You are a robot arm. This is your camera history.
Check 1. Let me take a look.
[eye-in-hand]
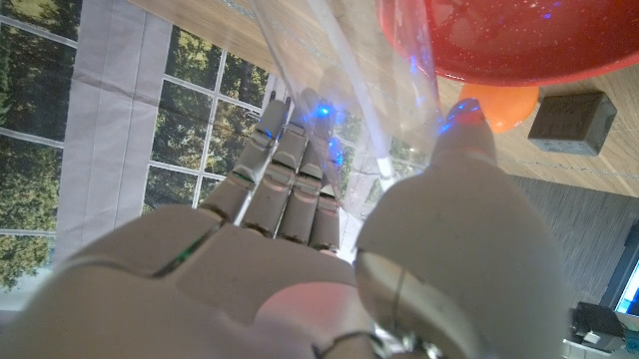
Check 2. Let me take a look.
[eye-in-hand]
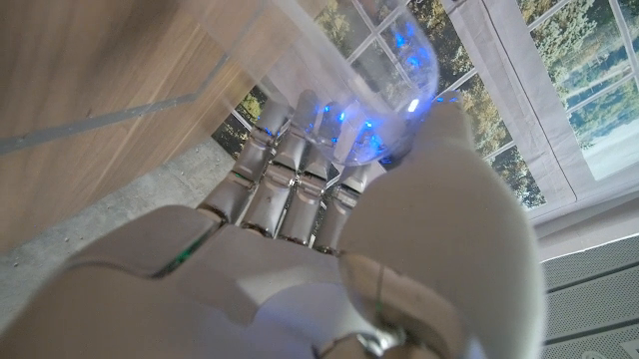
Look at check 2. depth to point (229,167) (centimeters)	64.1
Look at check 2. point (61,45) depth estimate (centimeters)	12.4
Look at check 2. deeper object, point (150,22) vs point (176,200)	point (176,200)
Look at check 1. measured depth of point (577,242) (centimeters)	159.6
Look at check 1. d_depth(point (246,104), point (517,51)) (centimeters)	42.0
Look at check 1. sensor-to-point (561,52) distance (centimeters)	16.7
